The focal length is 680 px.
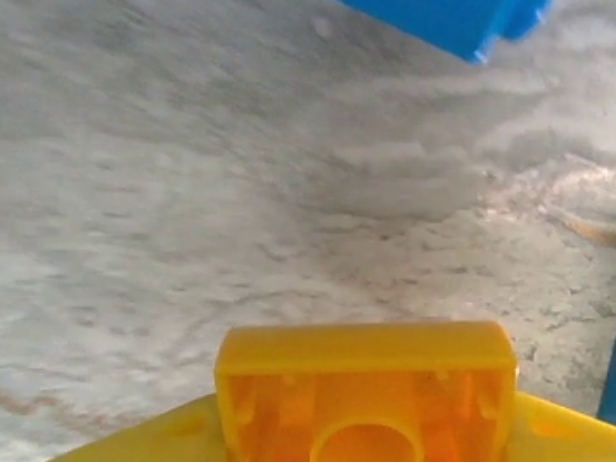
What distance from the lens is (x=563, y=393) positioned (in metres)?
0.124

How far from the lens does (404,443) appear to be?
8.3 cm

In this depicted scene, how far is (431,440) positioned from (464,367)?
15 millimetres

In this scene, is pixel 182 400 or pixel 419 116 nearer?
pixel 419 116

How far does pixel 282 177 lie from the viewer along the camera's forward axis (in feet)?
0.340

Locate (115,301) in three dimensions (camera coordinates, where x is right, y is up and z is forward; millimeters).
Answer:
(-31, -11, 112)

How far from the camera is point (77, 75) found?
0.096 m

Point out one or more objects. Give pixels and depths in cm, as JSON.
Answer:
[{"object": "yellow lego", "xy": [365, 360], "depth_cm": 7.6}]

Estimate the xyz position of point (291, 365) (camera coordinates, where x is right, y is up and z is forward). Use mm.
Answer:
(-2, -15, 76)

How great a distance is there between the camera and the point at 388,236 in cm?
10.8

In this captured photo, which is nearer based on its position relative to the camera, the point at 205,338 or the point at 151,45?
the point at 151,45

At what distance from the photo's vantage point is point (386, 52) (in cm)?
9.5

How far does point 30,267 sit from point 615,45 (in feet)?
0.313

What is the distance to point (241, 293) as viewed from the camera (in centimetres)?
11.2

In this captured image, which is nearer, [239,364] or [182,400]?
[239,364]

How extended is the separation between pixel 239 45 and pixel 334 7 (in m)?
0.014

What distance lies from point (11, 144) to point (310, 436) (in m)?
0.059

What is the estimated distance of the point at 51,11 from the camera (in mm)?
92
